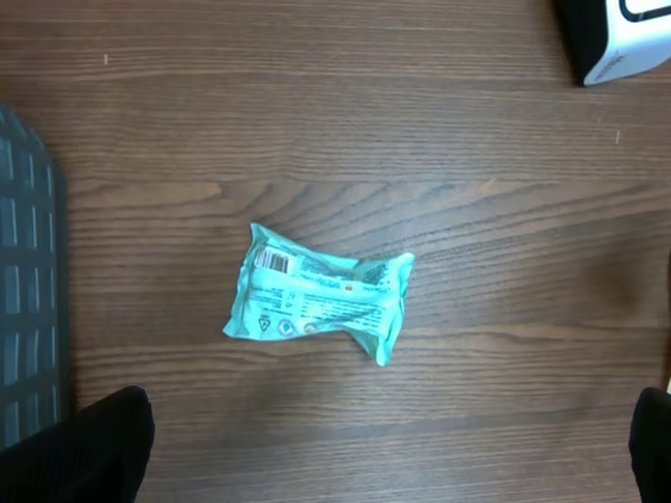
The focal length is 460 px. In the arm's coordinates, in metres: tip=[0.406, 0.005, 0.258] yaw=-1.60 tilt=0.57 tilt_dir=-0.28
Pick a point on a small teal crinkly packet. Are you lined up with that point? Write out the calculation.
Small teal crinkly packet: pixel (320, 292)
Going straight down, the gripper lands at: (330, 330)
Error right in the image ≈ -0.008 m
Error up in the image ≈ 0.028 m
Image right, in the arm's axes = (cos(yaw), sin(yaw)) = (cos(-1.60), sin(-1.60)) = (-0.029, -1.000)
Image up, in the arm's axes = (-sin(yaw), cos(yaw)) = (1.000, -0.029)
Move = error right × image right + error up × image up = -0.008 × (-0.029, -1.000) + 0.028 × (1.000, -0.029) = (0.028, 0.007) m
Goal = tip + move = (0.406, 0.005) + (0.028, 0.007) = (0.434, 0.012) m
Length of the move = √(0.028² + 0.007²) = 0.029 m
Lined up (within 0.02 m)? 0.029 ≥ 0.02, so no
